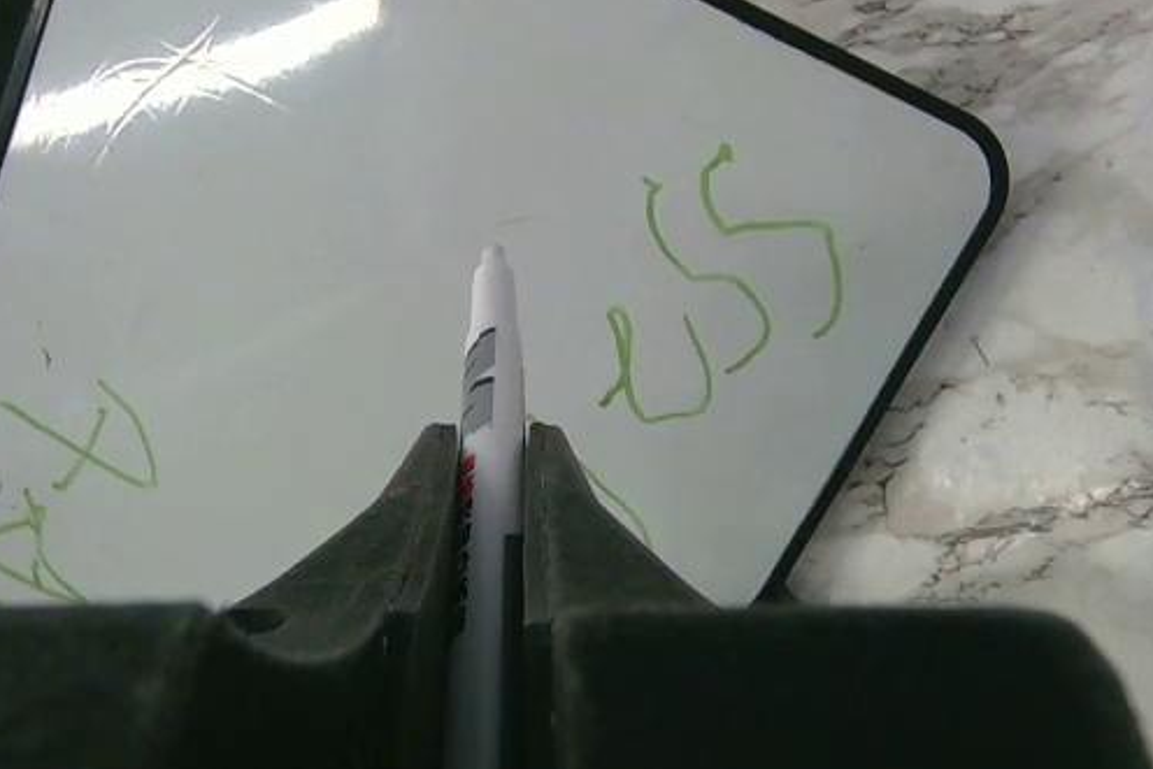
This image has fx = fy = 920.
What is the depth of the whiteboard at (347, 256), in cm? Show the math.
Physical size ~ 29.9 cm
Endpoints: (4, 153), (877, 415)
Apparent size = sqrt((877 - 4)**2 + (415 - 153)**2) = 911 px
Depth = focal length * physical size / apparent size = 920 * 29.9 / 911 = 30.2 cm
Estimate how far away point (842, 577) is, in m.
0.323
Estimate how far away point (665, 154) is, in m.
0.288
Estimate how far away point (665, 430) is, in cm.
31.3
